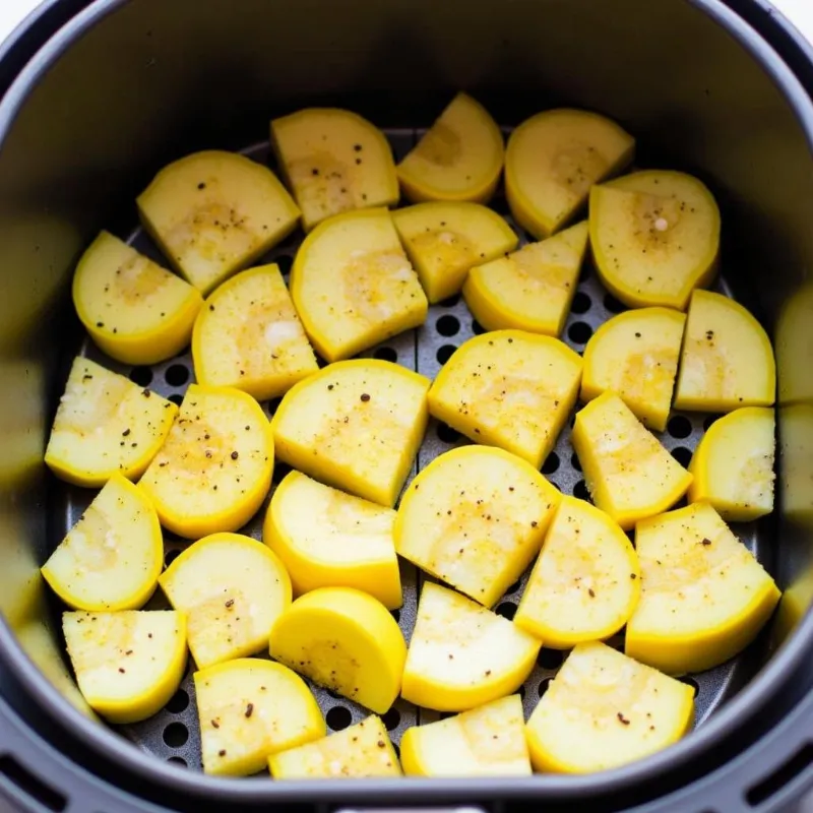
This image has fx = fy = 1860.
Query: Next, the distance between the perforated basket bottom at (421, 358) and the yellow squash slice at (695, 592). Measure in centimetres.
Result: 11
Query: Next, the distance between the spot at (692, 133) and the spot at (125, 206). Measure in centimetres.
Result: 18
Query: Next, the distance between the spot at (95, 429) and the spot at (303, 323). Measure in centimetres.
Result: 7
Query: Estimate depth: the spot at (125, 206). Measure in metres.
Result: 0.58
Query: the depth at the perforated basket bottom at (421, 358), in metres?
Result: 0.57
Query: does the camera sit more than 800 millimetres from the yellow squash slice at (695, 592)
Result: No.
